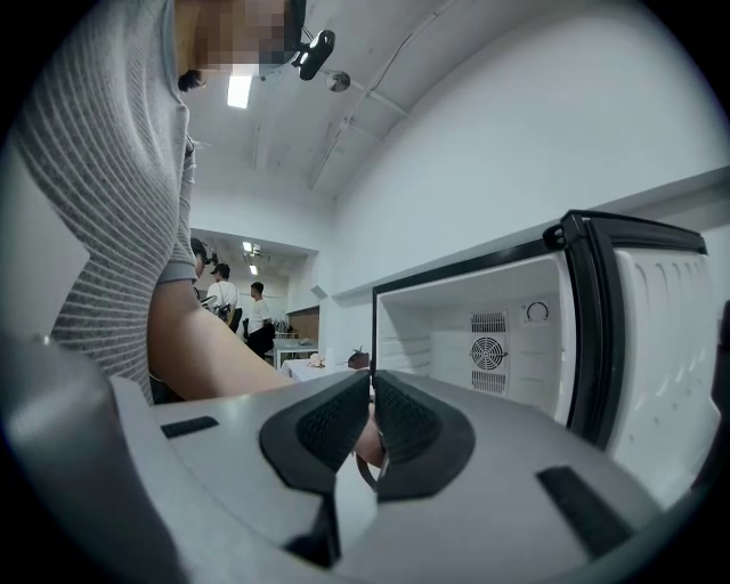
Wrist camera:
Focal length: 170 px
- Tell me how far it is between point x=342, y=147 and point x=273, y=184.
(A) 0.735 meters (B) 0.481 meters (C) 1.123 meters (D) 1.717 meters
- (C) 1.123 meters
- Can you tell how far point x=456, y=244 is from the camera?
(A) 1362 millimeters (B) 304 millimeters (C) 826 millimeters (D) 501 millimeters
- (C) 826 millimeters
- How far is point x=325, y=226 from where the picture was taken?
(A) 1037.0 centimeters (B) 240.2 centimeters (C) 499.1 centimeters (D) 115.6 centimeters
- (B) 240.2 centimeters
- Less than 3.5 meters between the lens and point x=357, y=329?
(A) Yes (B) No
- (A) Yes
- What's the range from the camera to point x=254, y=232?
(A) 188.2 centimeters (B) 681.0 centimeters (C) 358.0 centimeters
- (A) 188.2 centimeters
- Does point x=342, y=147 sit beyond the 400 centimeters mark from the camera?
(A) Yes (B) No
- (B) No
